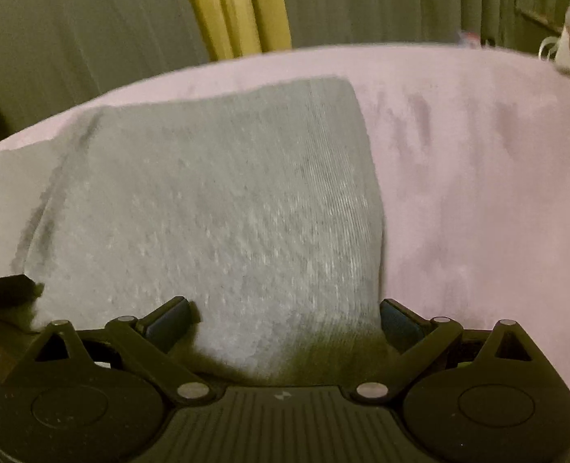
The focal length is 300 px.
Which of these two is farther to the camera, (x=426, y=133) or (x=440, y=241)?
(x=426, y=133)

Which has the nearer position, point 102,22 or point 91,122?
point 91,122

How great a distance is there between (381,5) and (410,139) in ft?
3.19

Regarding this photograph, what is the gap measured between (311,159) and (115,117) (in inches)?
7.88

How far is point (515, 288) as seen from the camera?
140 mm

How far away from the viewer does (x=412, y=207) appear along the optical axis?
0.19 m

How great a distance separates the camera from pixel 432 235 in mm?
171

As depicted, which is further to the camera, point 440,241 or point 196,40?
point 196,40

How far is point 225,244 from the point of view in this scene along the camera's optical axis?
0.521 feet

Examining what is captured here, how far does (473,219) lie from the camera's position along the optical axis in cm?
17.3

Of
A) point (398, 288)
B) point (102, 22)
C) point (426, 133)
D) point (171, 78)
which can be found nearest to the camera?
point (398, 288)

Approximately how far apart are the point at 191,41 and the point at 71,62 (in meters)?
0.56

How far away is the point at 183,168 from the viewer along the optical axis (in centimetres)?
19.3

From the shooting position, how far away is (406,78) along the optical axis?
285 millimetres

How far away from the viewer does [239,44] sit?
922 mm

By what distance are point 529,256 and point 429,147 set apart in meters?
0.12

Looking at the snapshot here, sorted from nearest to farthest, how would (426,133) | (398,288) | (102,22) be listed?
(398,288)
(426,133)
(102,22)

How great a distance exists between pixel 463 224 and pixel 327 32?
1.02 metres

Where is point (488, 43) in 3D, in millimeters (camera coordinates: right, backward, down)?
(627, -628, -580)

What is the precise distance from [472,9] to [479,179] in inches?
46.04

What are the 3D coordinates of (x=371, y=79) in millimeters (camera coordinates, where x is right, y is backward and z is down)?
(96, -292, -168)

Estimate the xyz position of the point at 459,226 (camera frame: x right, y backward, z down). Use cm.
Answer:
(11.3, -17.2, -0.4)

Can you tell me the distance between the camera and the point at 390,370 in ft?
0.21
